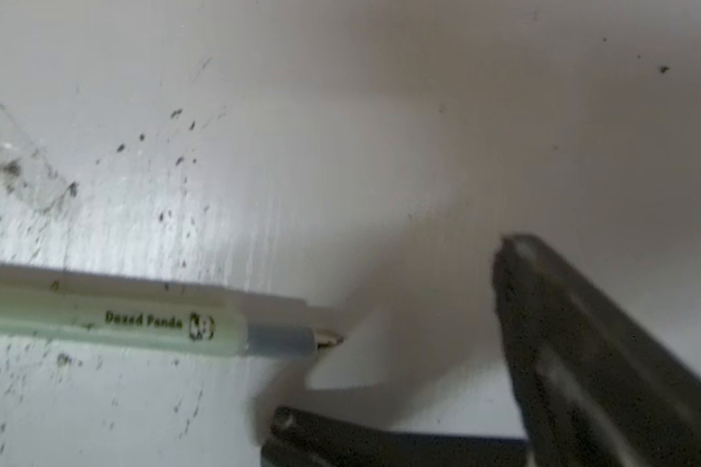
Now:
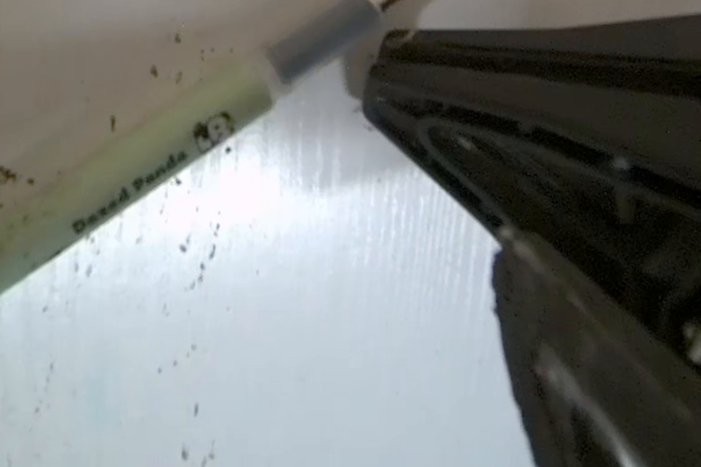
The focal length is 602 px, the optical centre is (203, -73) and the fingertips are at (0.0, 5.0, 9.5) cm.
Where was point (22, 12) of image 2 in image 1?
[86, 252]
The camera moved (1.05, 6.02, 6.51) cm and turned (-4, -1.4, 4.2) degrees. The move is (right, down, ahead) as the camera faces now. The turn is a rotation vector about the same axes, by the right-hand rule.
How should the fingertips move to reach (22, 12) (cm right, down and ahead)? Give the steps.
Same point in image 1: (86, 252)
Lens distortion: small, but non-square pixels can throw off triangulation
Depth by eye ≈ 10.9 cm
Right of the camera = (x - centre x) * depth / focal length = (22 - 203) * 10.9 / 602 = -3.3 cm
Down from the camera = (y - centre y) * depth / focal length = (12 - (-73)) * 10.9 / 602 = 1.5 cm
Offset = (right, down, depth) - fingertips = (-3.3, 1.5, 10.9) - (0.0, 5.0, 9.5) = (-3.3, -3.5, 1.4) cm
Would closing now pinch that exact spot? no
